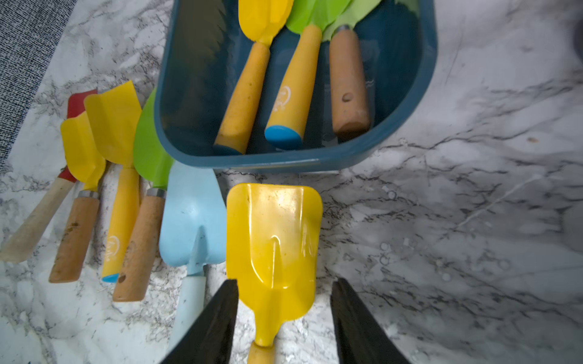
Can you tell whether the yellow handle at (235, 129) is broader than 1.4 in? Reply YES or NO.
NO
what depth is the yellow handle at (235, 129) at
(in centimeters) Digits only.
16.0
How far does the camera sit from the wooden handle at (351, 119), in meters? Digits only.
0.124
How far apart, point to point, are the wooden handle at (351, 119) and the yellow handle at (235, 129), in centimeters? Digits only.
8.6
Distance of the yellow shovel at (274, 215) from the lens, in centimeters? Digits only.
13.8
